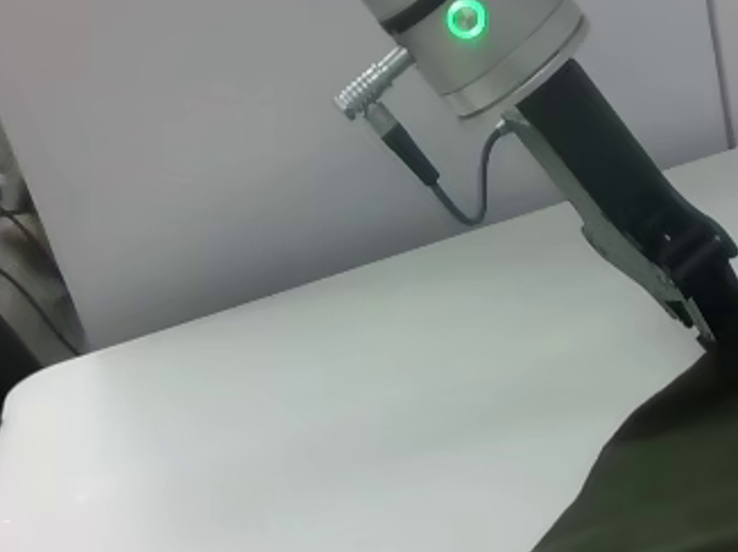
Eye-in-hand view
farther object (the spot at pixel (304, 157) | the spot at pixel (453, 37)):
the spot at pixel (304, 157)
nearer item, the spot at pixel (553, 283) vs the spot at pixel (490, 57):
the spot at pixel (490, 57)
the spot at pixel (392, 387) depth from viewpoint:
63 cm
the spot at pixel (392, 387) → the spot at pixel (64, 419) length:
18 cm
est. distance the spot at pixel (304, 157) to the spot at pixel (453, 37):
31 cm
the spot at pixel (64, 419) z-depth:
69 cm
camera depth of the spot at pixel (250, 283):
80 cm
